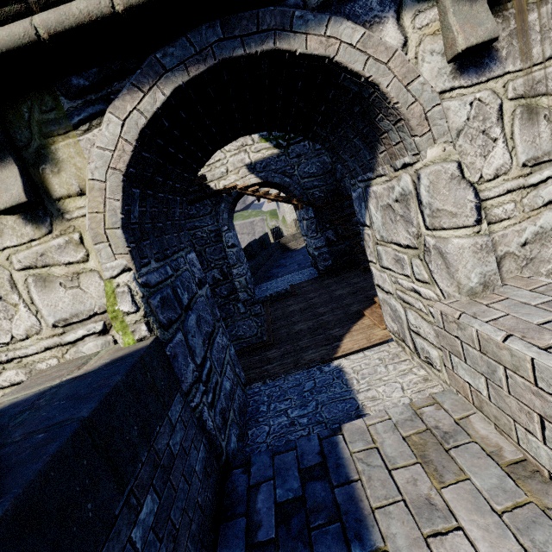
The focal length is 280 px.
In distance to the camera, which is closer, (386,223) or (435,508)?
(435,508)

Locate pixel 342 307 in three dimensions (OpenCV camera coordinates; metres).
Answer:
(1.76, 0.83, 7.26)

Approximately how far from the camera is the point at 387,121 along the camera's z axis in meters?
2.63

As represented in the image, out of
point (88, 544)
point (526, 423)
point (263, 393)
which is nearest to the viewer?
point (88, 544)

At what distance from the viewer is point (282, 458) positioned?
289 centimetres

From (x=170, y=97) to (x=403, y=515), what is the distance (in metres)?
3.73

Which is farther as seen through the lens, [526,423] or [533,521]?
[526,423]

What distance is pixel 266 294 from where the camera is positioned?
36.2 ft

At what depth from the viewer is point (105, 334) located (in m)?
2.69

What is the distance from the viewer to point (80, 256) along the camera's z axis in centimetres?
253

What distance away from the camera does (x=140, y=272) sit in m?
2.60

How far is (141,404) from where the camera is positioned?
79.1 inches

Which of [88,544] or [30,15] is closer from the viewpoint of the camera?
[88,544]

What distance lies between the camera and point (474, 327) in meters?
2.28

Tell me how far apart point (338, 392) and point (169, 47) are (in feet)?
14.8

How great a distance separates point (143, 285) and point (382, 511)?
2.73m

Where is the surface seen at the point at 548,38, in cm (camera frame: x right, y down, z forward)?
(234, -204, 237)

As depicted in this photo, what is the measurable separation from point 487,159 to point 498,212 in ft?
1.69

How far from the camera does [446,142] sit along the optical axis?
8.06 feet

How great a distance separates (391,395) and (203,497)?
267 centimetres

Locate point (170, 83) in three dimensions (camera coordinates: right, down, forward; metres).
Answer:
(-0.85, -1.55, 2.22)

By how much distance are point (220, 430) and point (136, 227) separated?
242cm

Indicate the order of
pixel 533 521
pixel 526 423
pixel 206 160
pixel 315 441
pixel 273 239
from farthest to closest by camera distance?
pixel 273 239, pixel 206 160, pixel 315 441, pixel 526 423, pixel 533 521
